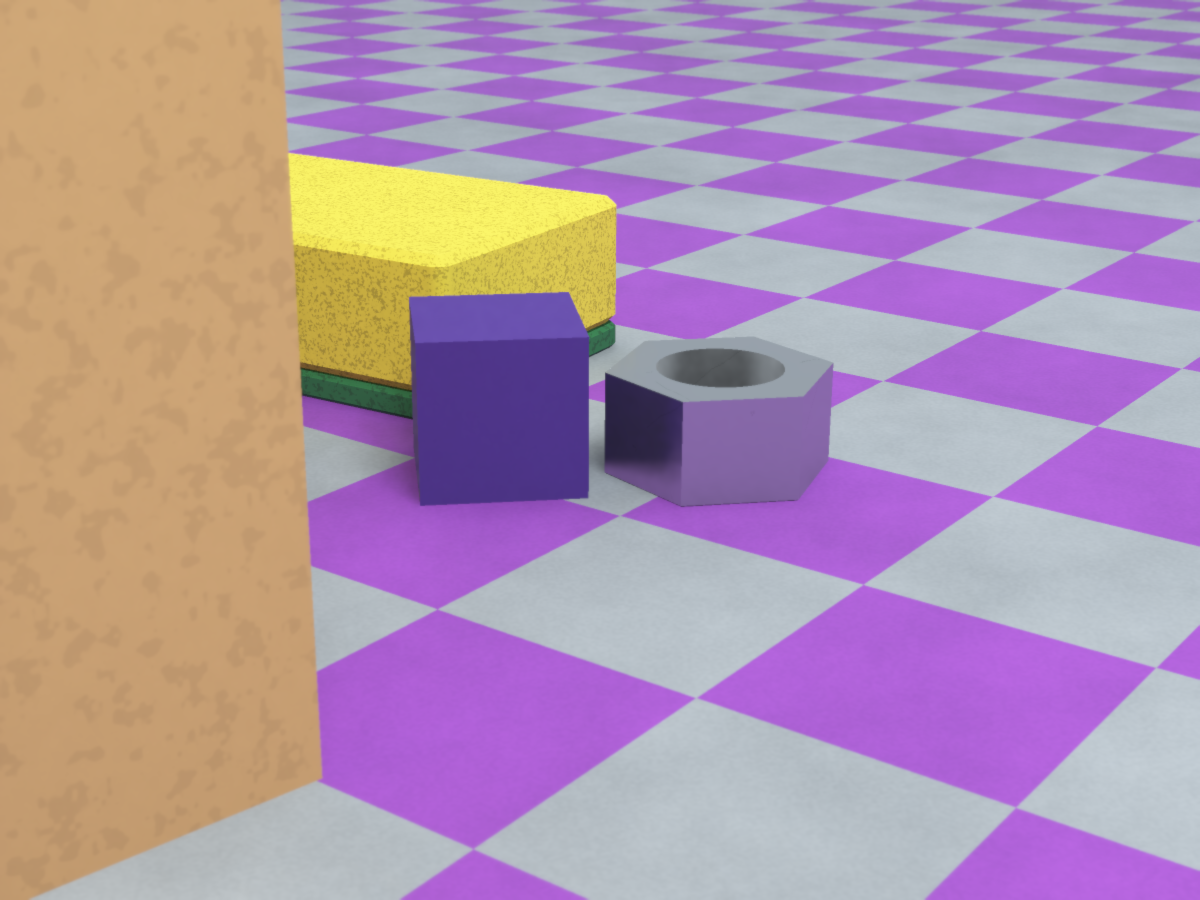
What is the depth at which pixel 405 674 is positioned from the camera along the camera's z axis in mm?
270

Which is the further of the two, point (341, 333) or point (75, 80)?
point (341, 333)

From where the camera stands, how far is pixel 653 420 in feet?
1.093

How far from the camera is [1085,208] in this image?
0.570 meters

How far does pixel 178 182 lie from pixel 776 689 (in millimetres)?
116

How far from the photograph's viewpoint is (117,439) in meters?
0.207

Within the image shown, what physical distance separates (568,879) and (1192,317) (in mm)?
292

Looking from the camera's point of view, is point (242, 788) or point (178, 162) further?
point (242, 788)

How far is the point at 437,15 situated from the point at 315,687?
33.45 inches

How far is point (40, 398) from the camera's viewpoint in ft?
0.653

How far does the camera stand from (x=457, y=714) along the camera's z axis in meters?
0.258

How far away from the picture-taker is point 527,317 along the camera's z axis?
337 mm

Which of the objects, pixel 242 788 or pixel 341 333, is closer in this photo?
pixel 242 788

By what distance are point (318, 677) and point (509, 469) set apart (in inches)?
2.95

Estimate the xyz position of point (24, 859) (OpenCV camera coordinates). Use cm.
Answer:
(-6.8, 4.8, 21.3)

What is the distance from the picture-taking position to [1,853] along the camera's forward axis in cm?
21.1

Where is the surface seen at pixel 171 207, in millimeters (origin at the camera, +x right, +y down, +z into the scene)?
(-48, -27, 204)
